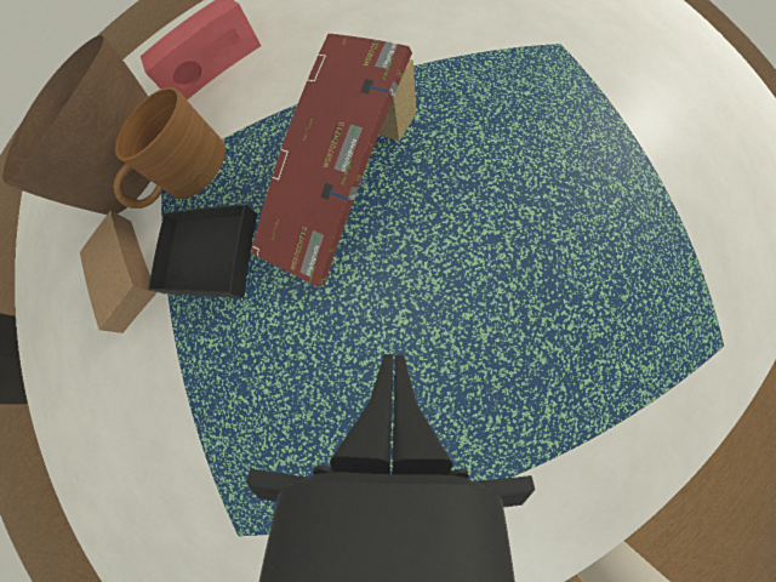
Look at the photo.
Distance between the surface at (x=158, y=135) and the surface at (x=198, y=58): 7 in
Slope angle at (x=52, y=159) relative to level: 86 degrees
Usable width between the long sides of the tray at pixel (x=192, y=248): 3 in
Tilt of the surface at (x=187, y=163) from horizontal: 90 degrees
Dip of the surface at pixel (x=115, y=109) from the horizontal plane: 83 degrees
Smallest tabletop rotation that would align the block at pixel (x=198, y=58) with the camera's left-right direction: 37 degrees
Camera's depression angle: 78 degrees
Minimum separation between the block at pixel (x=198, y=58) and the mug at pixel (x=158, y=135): 4 in
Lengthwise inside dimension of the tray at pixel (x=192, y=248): 4 in
